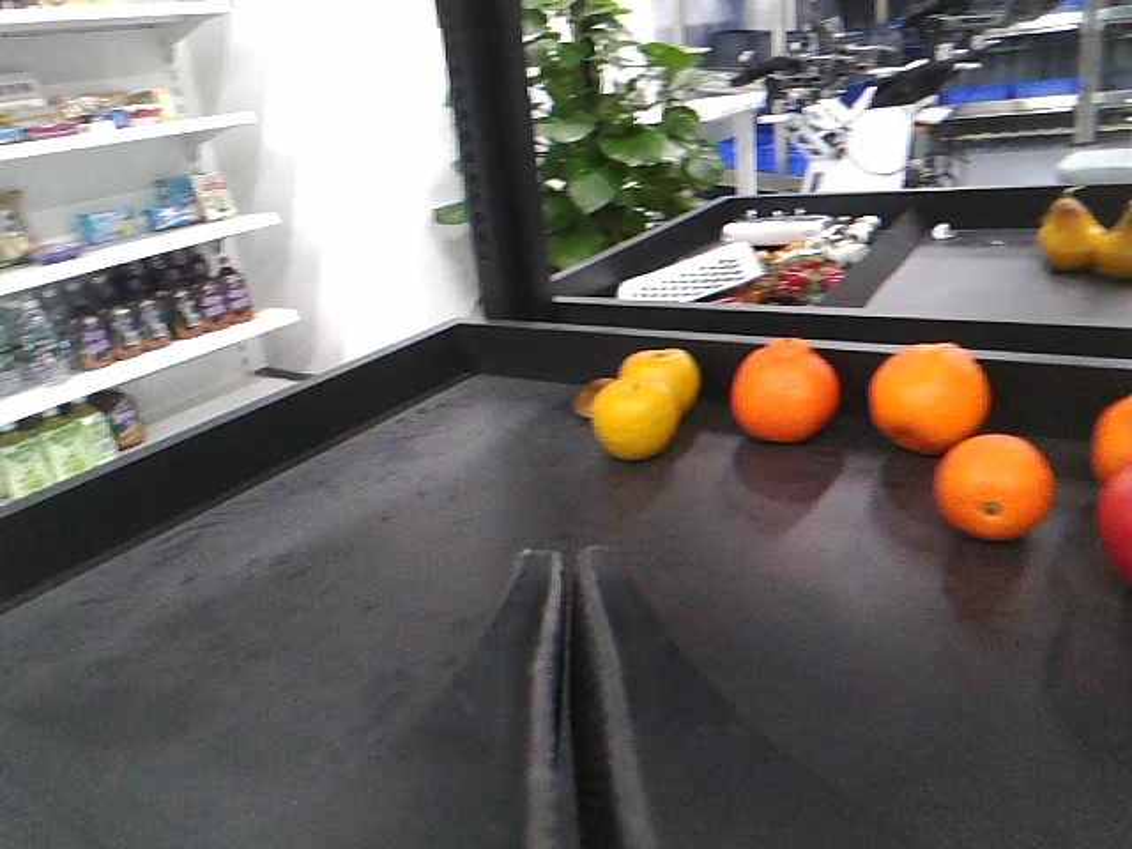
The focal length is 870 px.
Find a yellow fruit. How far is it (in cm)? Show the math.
Pixel: (634, 420)
Edges: (593, 419), (680, 419)
Size in pixels = 680 - 593 = 87 px
Real size ≈ 8.4 cm
Depth = focal length × real size / size in pixels = 870 × 8.4 / 87 = 84.0 cm
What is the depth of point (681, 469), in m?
0.816
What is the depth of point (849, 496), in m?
0.731
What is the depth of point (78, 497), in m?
0.775
